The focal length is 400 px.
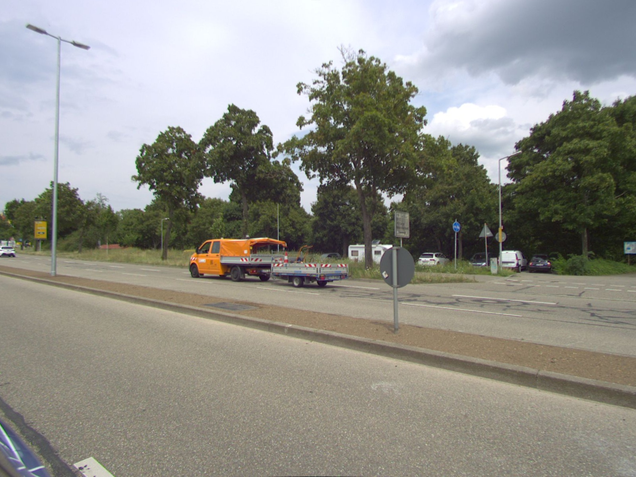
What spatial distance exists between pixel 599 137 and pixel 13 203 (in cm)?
9224

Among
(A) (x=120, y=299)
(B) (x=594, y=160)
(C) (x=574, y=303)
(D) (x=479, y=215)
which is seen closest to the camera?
(A) (x=120, y=299)

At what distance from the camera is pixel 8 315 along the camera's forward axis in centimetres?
867

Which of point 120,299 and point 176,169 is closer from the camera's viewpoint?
point 120,299

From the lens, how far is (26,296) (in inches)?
468

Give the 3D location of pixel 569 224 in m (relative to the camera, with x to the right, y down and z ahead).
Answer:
(23.67, -1.30, 37.35)

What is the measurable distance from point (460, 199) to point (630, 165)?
44.9 feet

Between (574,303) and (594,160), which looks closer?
(574,303)

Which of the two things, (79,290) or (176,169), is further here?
(176,169)

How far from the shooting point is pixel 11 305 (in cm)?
1014

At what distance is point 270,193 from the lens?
2996cm

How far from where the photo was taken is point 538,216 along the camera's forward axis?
36.7 meters

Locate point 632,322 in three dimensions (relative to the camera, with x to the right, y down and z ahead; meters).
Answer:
(6.57, 1.71, 8.29)

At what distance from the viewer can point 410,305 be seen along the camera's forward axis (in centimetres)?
1050

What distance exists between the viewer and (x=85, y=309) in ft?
30.4

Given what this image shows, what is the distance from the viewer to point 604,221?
30.1 m

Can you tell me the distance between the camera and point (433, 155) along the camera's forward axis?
805 inches

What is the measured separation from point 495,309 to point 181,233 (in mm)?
69920

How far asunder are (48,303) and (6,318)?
7.37 feet

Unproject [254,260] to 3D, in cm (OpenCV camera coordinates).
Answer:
(-261, 91, 1648)

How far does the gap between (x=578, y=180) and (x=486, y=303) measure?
3009 cm

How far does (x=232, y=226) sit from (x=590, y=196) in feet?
157

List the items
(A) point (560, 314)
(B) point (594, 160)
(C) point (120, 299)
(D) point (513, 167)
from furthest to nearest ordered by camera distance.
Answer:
(D) point (513, 167), (B) point (594, 160), (C) point (120, 299), (A) point (560, 314)
